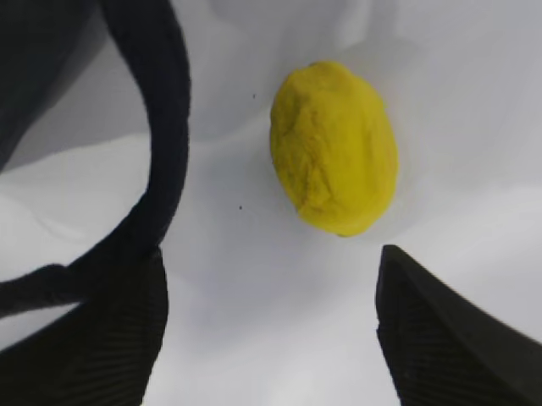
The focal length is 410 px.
Operator: Distance from the jaw tips to the lemon along the approach axis? Answer in cm. Just the number.
Robot: 5
Operator: What is the two-direction offset between the gripper axis and the lemon? Answer in cm. Just the number. Positive means right and down.
Robot: 3, -2
